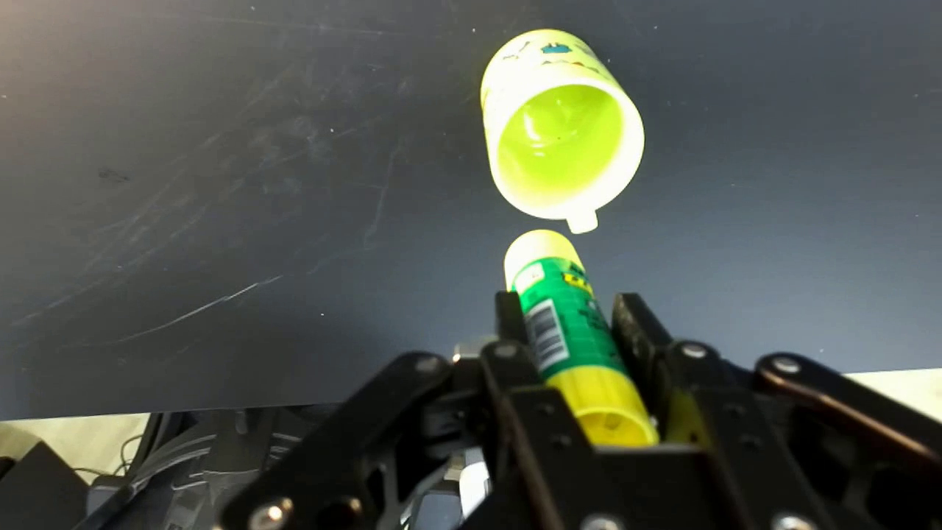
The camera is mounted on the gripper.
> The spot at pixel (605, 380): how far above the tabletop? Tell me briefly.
Measured up from the tabletop, the spot at pixel (605, 380) is at 283 mm.
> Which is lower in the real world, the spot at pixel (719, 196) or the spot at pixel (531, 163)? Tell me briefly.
The one that's lower is the spot at pixel (719, 196).
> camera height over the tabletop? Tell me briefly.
The camera is 369 mm above the tabletop.
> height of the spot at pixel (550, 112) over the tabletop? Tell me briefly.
The spot at pixel (550, 112) is 18 mm above the tabletop.
